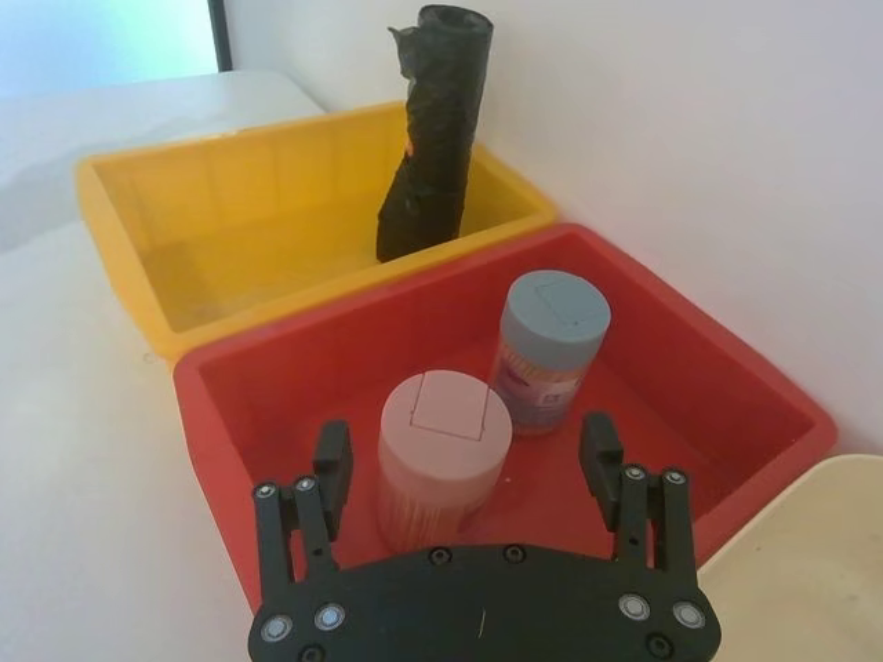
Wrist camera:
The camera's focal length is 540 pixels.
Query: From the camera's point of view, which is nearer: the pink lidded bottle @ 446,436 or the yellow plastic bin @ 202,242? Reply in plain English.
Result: It looks like the pink lidded bottle is nearer.
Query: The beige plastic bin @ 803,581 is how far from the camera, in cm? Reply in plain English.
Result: That's 24.8 centimetres.
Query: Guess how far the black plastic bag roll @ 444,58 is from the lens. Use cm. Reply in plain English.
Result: 27.5 centimetres or so.
